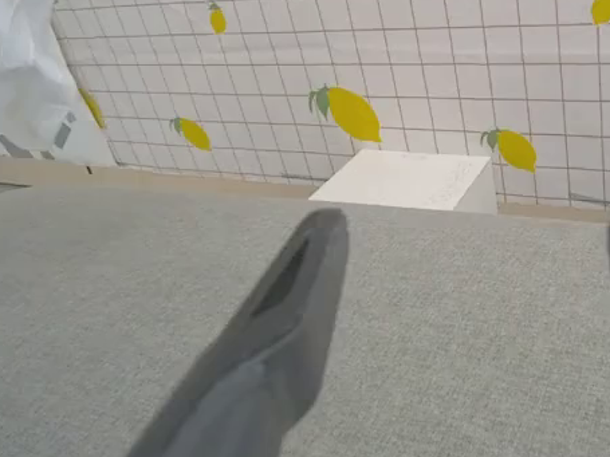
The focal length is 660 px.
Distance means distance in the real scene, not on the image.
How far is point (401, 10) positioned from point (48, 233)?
1.819 feet

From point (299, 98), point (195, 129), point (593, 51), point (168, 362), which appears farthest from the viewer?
point (195, 129)

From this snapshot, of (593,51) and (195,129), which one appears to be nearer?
(593,51)

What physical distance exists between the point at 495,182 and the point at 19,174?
1.112 m

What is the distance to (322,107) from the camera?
1.032m

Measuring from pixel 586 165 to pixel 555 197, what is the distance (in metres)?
0.072

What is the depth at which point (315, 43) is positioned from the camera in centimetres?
96.9

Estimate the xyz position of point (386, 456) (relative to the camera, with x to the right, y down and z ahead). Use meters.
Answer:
(0.029, 0.081, 0.239)

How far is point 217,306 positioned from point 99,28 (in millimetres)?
984

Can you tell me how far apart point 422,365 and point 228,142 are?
96.4 centimetres

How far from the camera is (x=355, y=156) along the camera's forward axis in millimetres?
1022

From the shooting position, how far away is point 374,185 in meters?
0.925

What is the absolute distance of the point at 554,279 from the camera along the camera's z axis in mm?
299

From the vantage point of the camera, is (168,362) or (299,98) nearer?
(168,362)

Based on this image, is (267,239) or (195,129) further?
(195,129)

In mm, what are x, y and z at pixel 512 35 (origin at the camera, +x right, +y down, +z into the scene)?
(259, -245, 788)

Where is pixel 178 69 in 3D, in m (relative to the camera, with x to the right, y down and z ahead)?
(-0.208, -0.269, 1.155)

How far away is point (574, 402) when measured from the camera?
0.763 ft

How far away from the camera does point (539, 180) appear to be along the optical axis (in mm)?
881

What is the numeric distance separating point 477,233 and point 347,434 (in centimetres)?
15.1

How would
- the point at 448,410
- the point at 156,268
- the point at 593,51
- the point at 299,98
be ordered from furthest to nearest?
the point at 299,98 → the point at 593,51 → the point at 156,268 → the point at 448,410

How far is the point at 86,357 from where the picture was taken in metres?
0.342

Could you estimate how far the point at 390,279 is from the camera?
33.4 cm
